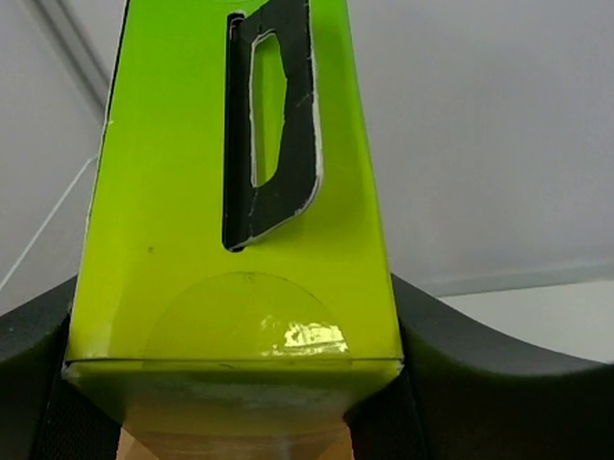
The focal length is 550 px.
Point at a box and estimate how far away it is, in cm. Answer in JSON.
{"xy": [234, 320], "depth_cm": 8.2}
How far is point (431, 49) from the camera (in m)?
0.559
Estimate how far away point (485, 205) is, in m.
0.688
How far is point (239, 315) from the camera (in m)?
0.082
